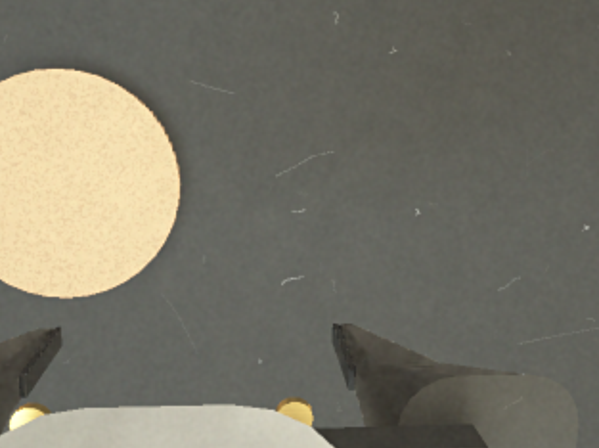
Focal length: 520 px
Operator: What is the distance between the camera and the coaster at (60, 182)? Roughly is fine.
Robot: around 7in
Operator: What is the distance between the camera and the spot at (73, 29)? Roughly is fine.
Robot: around 7in
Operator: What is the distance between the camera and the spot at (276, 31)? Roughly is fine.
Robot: around 7in
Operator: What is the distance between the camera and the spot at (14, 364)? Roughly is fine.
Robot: around 4in
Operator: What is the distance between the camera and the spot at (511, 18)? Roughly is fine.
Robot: around 8in
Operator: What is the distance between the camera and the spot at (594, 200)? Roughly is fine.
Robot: around 9in
